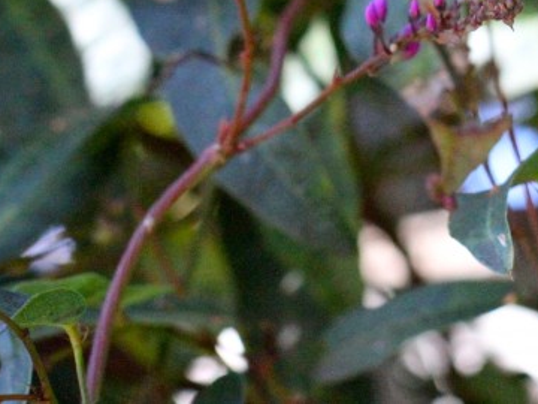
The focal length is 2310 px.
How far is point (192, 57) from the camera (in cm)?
67.3
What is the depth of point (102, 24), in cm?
77.0
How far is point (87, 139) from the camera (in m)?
0.713
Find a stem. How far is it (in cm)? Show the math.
Position in the image: (135, 258)
Edges: (88, 398), (217, 144)
Apparent span = √((217 − 88)² + (398 − 144)²) = 285 px
True span ≈ 7.0 cm
Depth = focal length × true span ÷ apparent span = 2310 × 7.0 ÷ 285 = 56.7 cm
